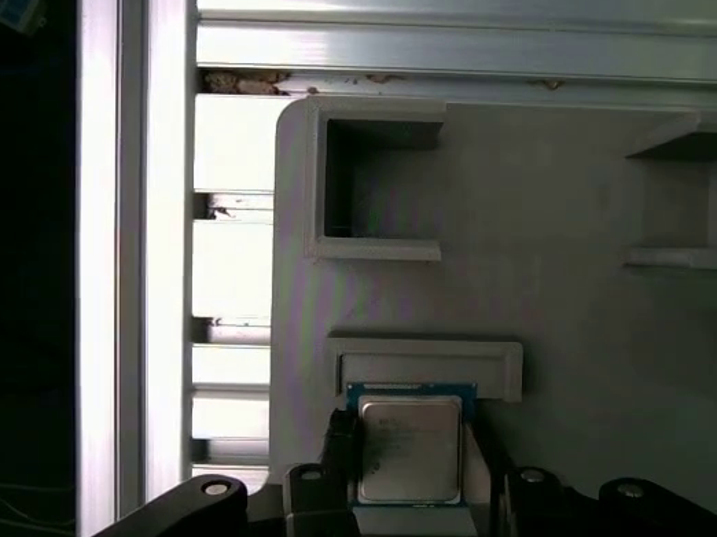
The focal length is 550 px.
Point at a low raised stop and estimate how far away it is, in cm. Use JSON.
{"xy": [425, 361], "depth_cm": 15.9}
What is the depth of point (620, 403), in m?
0.171
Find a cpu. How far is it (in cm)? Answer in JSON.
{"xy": [411, 452], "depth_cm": 15.5}
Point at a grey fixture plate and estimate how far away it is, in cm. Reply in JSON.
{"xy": [569, 269], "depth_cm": 16.9}
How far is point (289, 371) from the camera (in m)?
0.168
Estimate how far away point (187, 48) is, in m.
0.172
